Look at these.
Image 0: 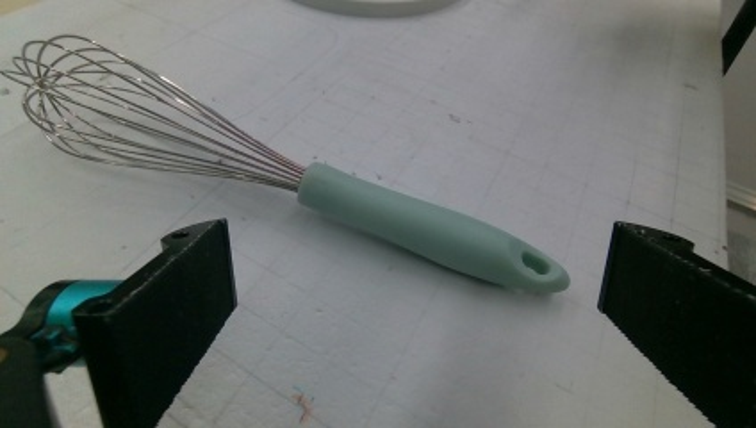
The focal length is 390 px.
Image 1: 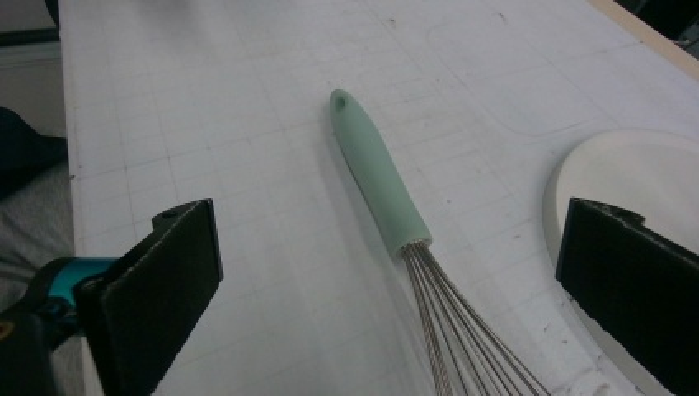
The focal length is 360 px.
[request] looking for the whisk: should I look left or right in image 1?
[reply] Right
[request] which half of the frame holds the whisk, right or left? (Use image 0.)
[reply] Left
